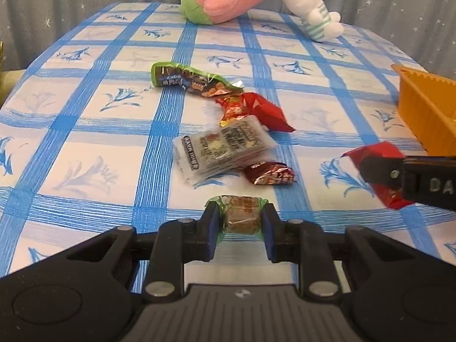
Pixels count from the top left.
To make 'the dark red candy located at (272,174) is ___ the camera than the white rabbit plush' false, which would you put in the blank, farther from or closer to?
Farther from
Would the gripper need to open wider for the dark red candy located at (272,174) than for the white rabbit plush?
No
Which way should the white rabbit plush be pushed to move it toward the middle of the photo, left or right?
Left
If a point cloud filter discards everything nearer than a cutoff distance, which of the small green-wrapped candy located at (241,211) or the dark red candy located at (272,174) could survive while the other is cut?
The dark red candy
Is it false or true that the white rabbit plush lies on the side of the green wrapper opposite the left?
True
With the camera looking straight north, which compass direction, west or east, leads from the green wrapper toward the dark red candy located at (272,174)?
East
